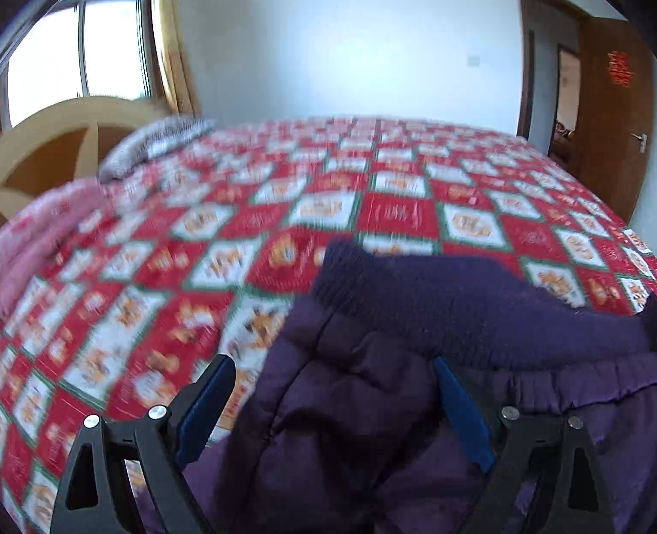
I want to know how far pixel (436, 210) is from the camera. I'd say 0.327 m.
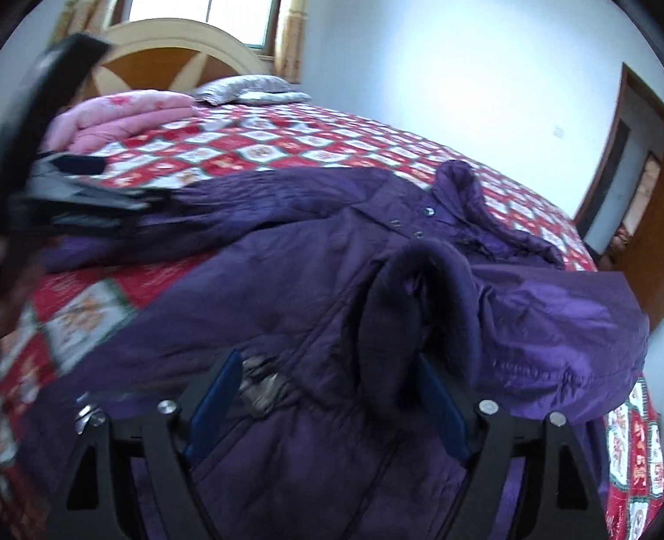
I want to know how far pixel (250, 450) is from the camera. I'd say 0.094 m.
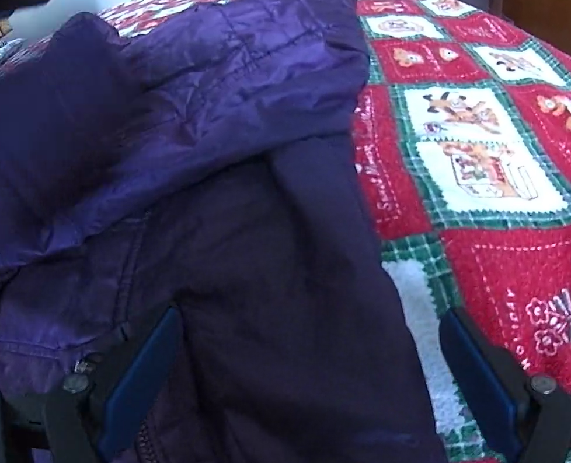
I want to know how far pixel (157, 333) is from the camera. I'd say 0.093 m.
